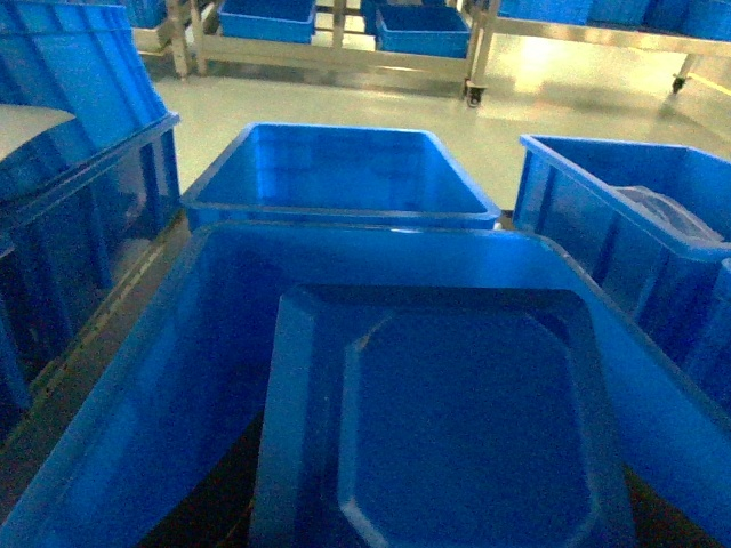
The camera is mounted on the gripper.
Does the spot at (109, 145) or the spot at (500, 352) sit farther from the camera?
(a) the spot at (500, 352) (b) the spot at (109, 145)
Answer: b
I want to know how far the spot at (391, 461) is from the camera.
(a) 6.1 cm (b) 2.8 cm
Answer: a
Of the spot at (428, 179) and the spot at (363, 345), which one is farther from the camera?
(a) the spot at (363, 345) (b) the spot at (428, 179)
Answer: b
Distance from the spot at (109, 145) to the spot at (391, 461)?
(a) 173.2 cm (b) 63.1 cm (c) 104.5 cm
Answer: b
